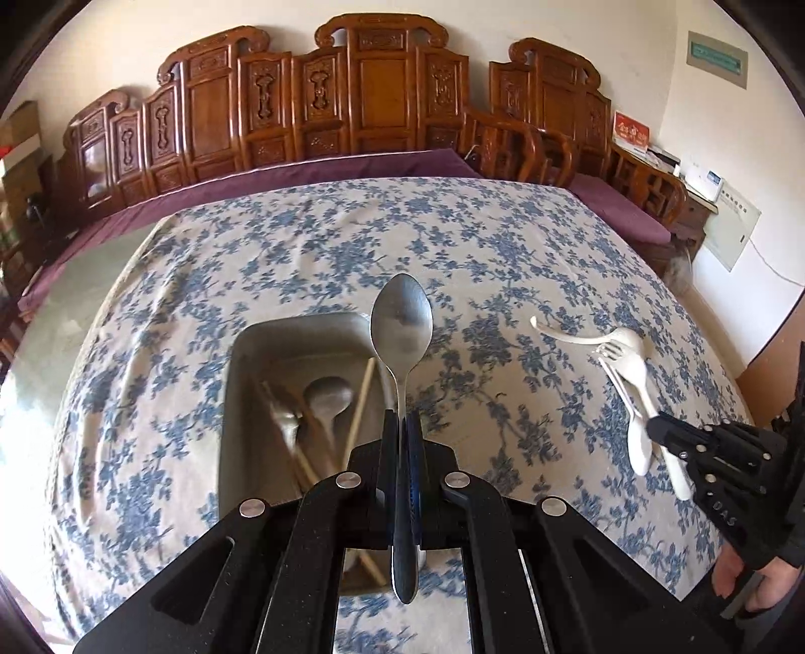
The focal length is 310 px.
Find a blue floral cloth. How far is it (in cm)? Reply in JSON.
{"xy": [527, 407], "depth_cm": 26.2}
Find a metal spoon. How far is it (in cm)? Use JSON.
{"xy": [328, 396], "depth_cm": 26.0}
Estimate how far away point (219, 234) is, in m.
0.44
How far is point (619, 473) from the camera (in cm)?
21.5
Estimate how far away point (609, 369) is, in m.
0.28
